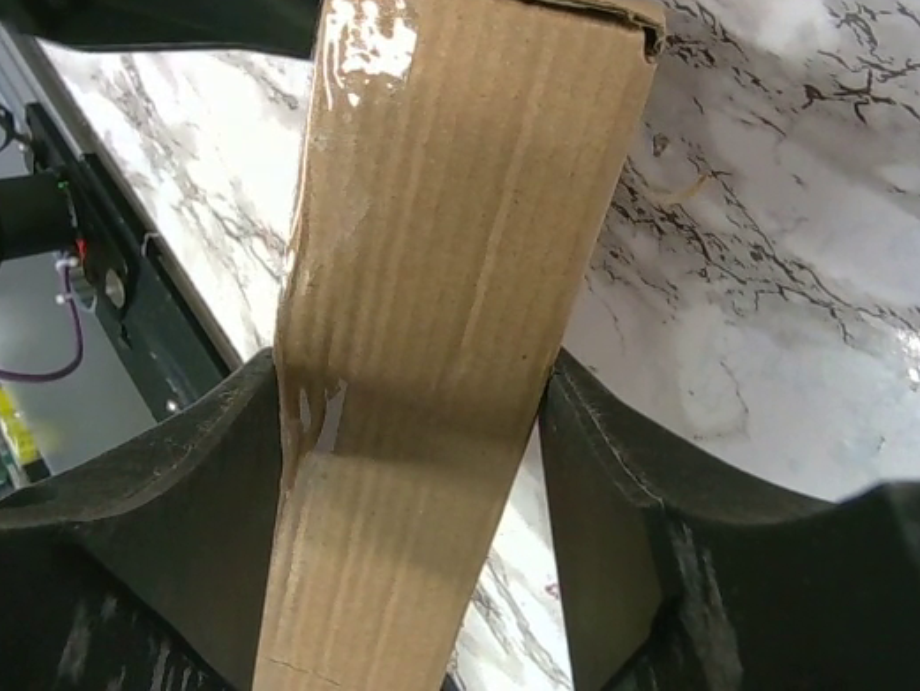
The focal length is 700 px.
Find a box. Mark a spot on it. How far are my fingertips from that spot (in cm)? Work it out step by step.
Where the fingertips would meet: at (416, 362), depth ~ 14.9 cm
Box: at (481, 94), depth ~ 11.0 cm
Forward = object depth - fingertip depth = 11.0 - 14.9 = -3.9 cm
Right of the fingertips ~ 1.2 cm
Down from the fingertips ~ -4.7 cm
Distance = sqrt(forward**2 + right**2 + down**2) = sqrt((-3.9)**2 + 1.2**2 + (-4.7)**2) = 6.2 cm
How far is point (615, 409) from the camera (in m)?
0.105
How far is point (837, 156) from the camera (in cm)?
17.1
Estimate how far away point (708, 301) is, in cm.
20.4
